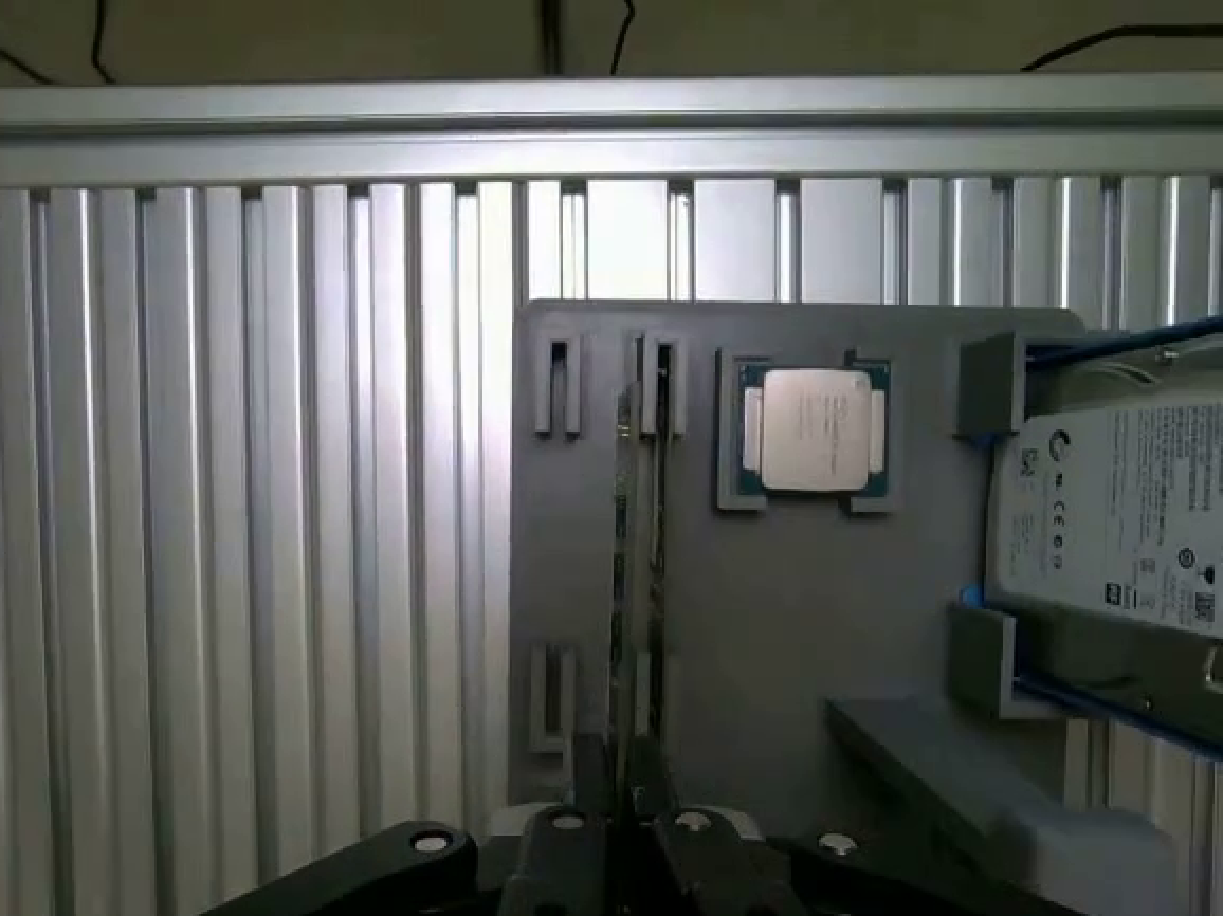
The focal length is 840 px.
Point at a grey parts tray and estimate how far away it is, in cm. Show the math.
Location: (688, 591)
Edge pixels: (512, 562), (977, 572)
Span in pixels = √((977 − 512)² + (572 − 562)²) = 465 px
Real span ≈ 16.5 cm
Depth = focal length × real span ÷ span in pixels = 840 × 16.5 ÷ 465 = 29.8 cm
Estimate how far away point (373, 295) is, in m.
0.306
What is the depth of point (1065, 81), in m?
0.295
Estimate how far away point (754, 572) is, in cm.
29.5
